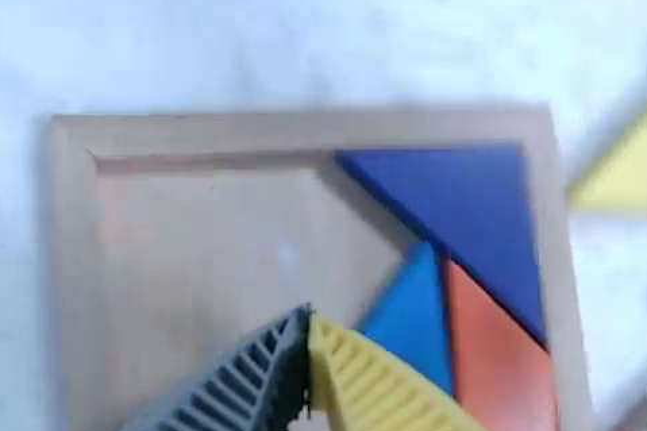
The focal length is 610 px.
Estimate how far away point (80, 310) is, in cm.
12.4
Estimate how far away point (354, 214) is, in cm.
13.6
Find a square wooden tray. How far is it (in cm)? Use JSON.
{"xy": [200, 224], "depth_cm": 13.0}
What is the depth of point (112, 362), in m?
0.12
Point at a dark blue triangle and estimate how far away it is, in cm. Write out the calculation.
Pixel: (461, 197)
Edges: (442, 248), (523, 156)
Span in pixels = sqrt((523 - 442)^2 + (248 - 156)^2) = 123 px
True span: about 2.9 cm
Distance from the camera = focal length * true span / span in pixels = 610 * 2.9 / 123 = 14.4 cm
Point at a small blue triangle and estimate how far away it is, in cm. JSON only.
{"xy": [404, 322], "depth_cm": 13.0}
